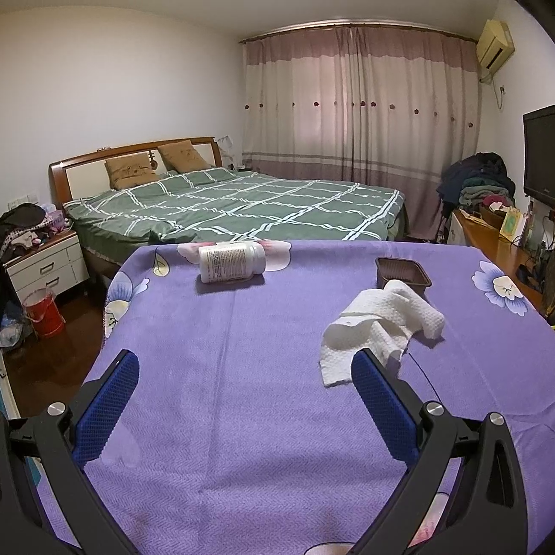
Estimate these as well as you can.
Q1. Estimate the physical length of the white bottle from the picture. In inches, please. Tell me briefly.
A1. My estimate is 3.3 inches.

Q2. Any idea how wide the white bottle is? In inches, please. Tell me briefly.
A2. 1.9 inches wide.

